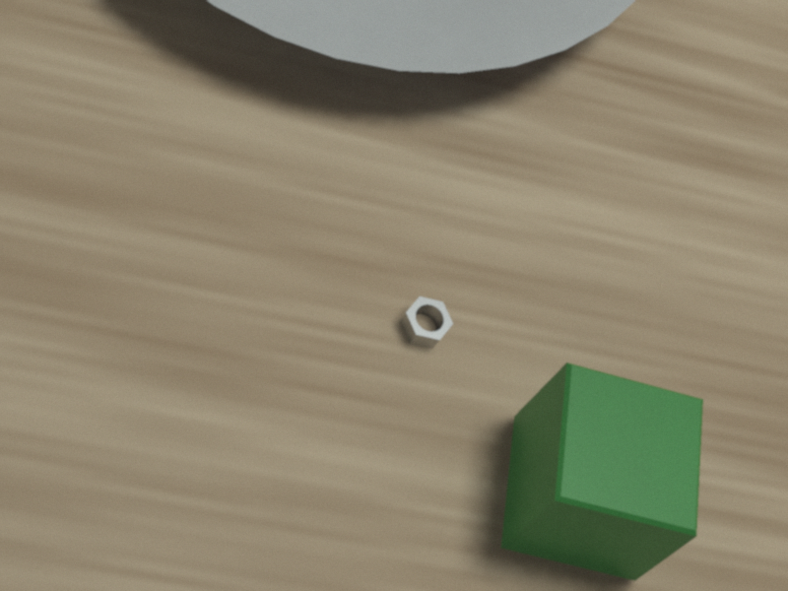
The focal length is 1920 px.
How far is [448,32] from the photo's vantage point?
0.449 meters

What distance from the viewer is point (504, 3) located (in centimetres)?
46.3

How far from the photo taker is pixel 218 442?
1.319 feet

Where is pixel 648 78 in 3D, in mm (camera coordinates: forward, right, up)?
(483, 64, 55)

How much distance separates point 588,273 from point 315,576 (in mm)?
104

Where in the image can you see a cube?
[604, 473]

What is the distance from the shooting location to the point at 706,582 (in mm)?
425

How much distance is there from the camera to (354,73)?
45.5 cm

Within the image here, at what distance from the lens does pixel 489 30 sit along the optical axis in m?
0.453

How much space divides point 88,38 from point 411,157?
0.079m

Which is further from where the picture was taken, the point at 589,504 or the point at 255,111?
the point at 255,111

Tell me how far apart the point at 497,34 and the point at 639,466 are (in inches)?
4.50

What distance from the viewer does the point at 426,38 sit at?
445mm

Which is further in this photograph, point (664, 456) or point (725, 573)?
point (725, 573)

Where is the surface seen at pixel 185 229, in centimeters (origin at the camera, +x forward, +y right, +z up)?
(42.2, -4.6, 1.4)

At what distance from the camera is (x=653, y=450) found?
398 mm

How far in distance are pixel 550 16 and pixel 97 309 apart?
0.132m
